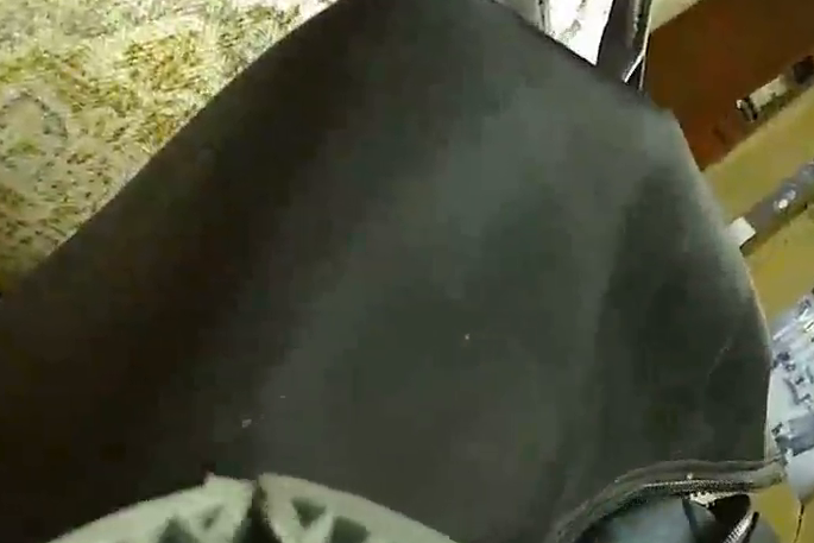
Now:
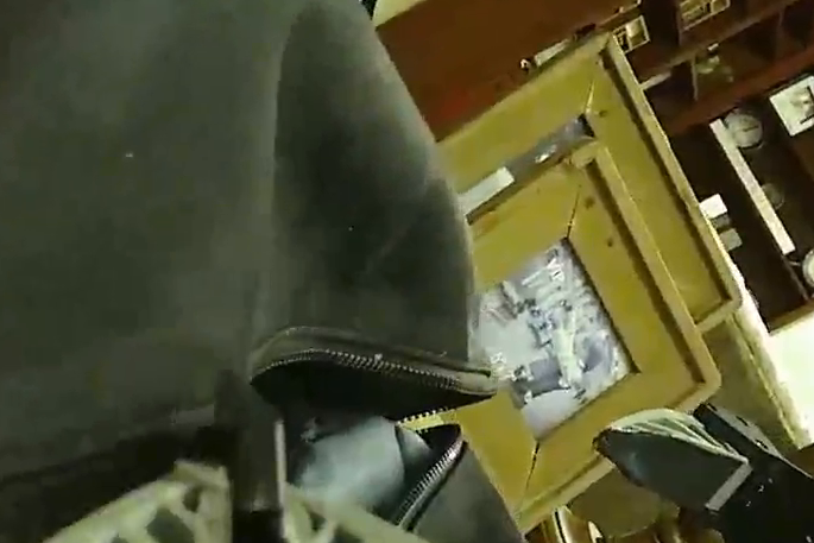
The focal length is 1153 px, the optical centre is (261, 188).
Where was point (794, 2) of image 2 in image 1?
out of view
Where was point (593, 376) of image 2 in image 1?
out of view
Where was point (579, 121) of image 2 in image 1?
out of view
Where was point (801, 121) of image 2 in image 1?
out of view
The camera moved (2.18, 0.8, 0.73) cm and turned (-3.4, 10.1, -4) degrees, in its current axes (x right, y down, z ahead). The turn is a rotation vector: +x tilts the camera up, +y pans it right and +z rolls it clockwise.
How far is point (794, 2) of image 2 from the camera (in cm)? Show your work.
Match in image 1: out of view, so can't triangulate
Depth by eye ≈ 404.2 cm
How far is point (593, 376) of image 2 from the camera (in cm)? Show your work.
Match in image 1: out of view, so can't triangulate
Depth by eye ≈ 107.3 cm
